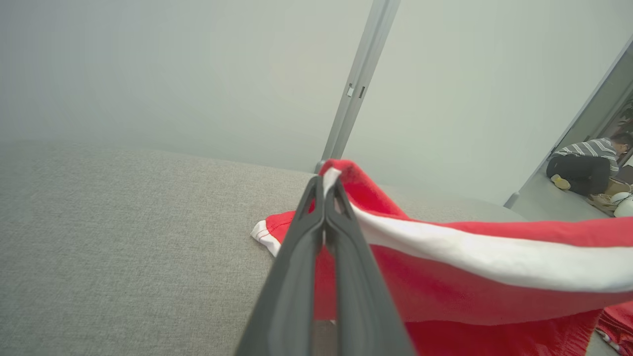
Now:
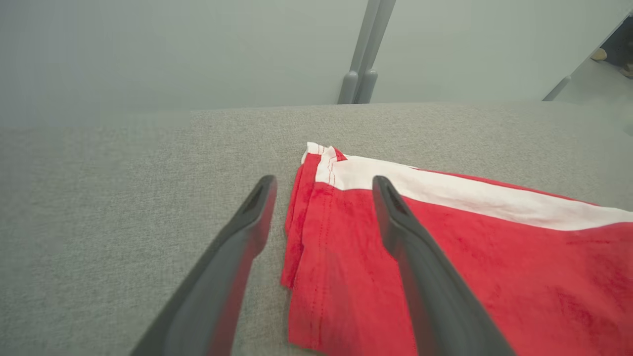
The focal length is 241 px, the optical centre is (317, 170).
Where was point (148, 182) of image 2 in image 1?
[147, 176]
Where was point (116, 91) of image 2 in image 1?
[142, 141]
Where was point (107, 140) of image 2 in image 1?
[131, 152]
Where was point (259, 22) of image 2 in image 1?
[259, 116]
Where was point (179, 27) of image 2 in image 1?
[203, 108]
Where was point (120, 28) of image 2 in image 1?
[163, 101]
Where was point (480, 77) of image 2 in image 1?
[436, 184]
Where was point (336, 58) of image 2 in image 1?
[313, 149]
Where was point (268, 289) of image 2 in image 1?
[194, 239]
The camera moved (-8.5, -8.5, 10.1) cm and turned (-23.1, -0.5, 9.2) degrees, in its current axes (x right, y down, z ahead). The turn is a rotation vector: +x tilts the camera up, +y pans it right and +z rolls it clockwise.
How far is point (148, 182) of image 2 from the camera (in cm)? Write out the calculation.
Match in image 1: (147, 176)
Lens distortion: small
With the camera's turn undone = (147, 176) rotated by (23.1, 0.5, -9.2) degrees = (137, 105)
Shift in y = 105 - 182 = -77 px
Pixels from centre = 105 - 170 = -65 px
Depth = (focal length × move down - pixels from centre × move ahead) / shift = (241 × (-8.5) - (-65) × 10.1) / (-77) = (-2048.5 - (-656.5)) / (-77) = -1392 / (-77) = 18.1 cm
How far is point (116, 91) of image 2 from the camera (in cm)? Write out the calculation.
Match in image 1: (142, 141)
Lens distortion: too large to triangulate
Depth ≈ 45.6 cm
